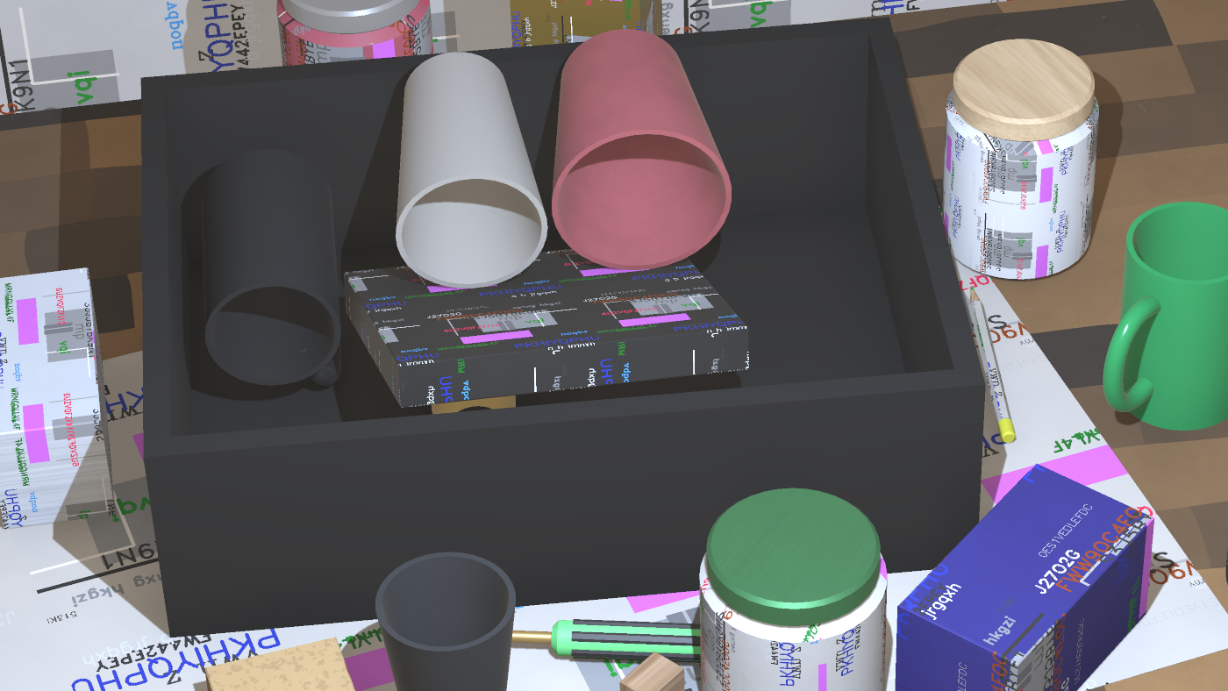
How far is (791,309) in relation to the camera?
2.030 meters

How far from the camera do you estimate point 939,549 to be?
1872mm

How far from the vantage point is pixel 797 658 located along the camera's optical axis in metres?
1.737

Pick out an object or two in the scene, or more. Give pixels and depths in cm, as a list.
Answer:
- mug (1173, 319): 190.7 cm
- screwdriver (619, 639): 182.7 cm

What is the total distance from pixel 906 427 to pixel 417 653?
0.867 ft

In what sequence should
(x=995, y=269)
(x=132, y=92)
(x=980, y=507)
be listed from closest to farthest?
(x=980, y=507), (x=995, y=269), (x=132, y=92)

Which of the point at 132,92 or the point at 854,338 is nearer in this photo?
the point at 854,338

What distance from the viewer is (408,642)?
1737 mm

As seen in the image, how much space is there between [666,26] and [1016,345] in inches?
19.99

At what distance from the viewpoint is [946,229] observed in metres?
2.054

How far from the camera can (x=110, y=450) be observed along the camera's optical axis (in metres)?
1.965

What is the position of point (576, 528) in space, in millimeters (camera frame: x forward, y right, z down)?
(1839, -18, 89)

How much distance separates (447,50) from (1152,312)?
0.665 meters

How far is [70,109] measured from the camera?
2188mm

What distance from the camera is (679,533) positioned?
184.8 centimetres

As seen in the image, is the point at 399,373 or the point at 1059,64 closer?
the point at 399,373

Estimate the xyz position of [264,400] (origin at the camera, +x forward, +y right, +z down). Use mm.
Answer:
(1986, -183, 29)

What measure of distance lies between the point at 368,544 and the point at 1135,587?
370 millimetres
